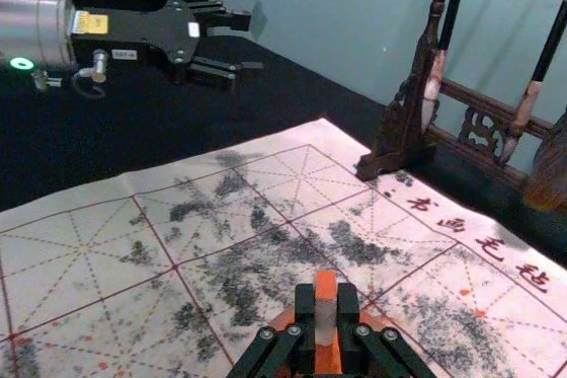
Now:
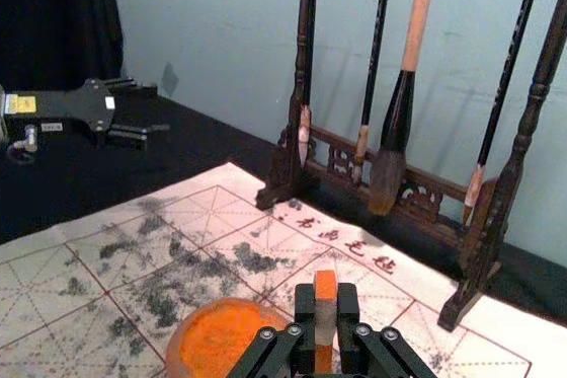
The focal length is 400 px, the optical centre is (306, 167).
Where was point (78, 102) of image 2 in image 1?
[156, 27]
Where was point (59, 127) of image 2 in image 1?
[132, 55]
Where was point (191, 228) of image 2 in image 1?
[278, 194]
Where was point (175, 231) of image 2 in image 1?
[259, 196]
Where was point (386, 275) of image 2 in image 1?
[538, 293]
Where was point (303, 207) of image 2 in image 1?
[415, 182]
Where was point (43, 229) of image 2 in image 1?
[111, 176]
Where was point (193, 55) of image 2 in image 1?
out of view
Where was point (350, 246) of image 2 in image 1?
[483, 244]
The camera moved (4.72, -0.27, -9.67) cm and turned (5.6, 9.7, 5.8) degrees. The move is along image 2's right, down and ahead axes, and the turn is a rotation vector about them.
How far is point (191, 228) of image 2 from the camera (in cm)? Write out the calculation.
Match in image 1: (278, 194)
Lens distortion: small
Corrected for the turn = (278, 194) rotated by (-5.6, -9.7, -5.8) degrees = (213, 241)
Parallax in x = 213 - 191 = 22 px
Pixels from centre = 213 - 306 = -93 px
Depth = (focal length * move right - pixels from centre * move ahead) / parallax = (400 * 4.72 - (-93) * (-9.67)) / 22 = (1888 - 899.31) / 22 = 988.69 / 22 = 44.9 cm
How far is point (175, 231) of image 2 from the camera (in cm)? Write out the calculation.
Match in image 1: (259, 196)
Lens distortion: small
Corrected for the turn = (259, 196) rotated by (-5.6, -9.7, -5.8) degrees = (193, 246)
Parallax in x = 193 - 175 = 18 px
Pixels from centre = 193 - 306 = -113 px
Depth = (focal length * move right - pixels from centre * move ahead) / parallax = (400 * 4.72 - (-113) * (-9.67)) / 18 = (1888 - 1092.71) / 18 = 795.29 / 18 = 44.2 cm
